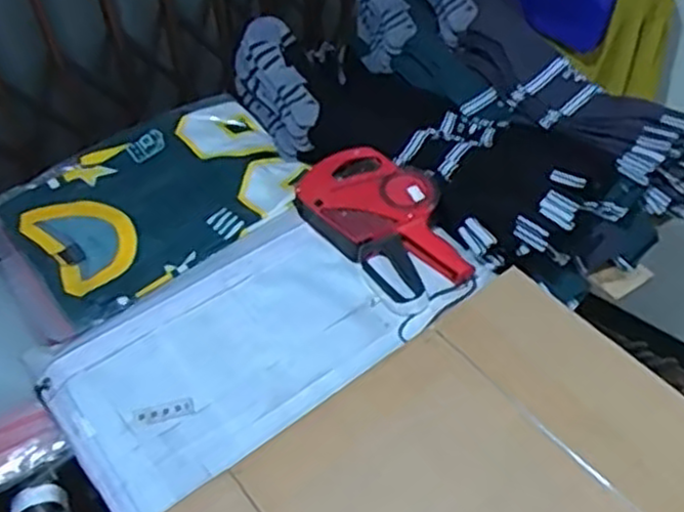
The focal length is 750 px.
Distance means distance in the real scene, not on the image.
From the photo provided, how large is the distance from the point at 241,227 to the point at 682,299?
4.492 feet

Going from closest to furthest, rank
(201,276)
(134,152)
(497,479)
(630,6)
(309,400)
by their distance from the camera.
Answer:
(497,479) < (309,400) < (201,276) < (134,152) < (630,6)

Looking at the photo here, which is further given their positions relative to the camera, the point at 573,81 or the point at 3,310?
the point at 573,81

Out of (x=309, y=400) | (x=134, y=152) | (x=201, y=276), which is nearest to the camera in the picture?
(x=309, y=400)

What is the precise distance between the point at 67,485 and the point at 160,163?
0.430 meters

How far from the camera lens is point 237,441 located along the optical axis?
2.399 feet

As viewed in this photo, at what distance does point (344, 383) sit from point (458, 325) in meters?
0.136

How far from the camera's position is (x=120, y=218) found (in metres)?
0.958

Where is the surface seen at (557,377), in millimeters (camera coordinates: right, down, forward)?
(210, 118, 739)

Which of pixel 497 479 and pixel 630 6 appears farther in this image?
pixel 630 6

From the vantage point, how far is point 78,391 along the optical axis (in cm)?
77.1

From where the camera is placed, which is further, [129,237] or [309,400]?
[129,237]

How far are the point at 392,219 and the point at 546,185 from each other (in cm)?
19.6

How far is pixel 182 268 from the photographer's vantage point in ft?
2.920

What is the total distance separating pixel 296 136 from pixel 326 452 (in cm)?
45.9

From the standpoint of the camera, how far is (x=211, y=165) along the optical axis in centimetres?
101.7

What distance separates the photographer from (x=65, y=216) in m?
0.961

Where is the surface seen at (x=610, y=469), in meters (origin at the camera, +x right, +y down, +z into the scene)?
(0.245, 0.195, 0.692)

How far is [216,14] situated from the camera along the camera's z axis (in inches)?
86.44

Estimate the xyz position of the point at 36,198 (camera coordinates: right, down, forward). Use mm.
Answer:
(-401, -76, 982)

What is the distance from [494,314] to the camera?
0.789 m

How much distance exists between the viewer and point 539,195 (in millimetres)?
885

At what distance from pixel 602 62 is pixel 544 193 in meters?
0.767
